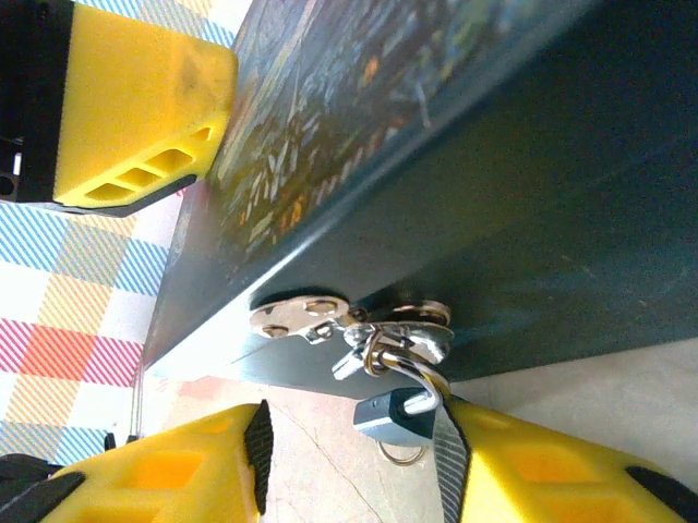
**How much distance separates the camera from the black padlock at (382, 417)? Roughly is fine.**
105 millimetres

